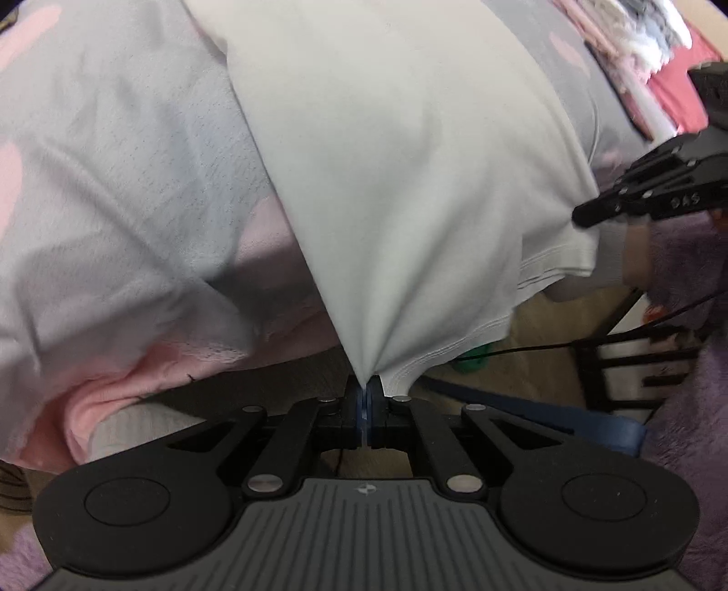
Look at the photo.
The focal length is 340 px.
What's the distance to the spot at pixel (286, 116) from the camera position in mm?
125 millimeters.

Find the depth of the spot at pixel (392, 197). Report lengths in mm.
130 millimeters.

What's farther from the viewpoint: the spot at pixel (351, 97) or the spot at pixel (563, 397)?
The spot at pixel (563, 397).

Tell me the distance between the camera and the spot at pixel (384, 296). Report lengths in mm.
124 millimeters.

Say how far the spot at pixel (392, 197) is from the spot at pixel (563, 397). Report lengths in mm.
874 millimeters.

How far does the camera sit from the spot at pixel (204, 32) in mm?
114 millimeters.

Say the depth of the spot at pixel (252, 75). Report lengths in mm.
121 millimeters.

